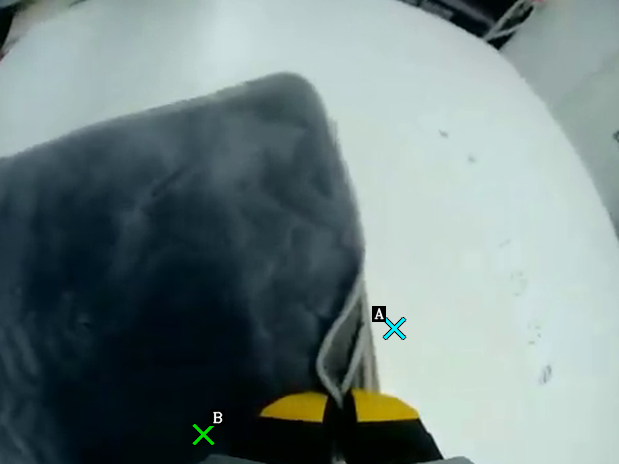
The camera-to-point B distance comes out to 8.9 centimetres.
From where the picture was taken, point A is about 13.3 centimetres away.
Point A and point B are 10.6 centimetres apart.
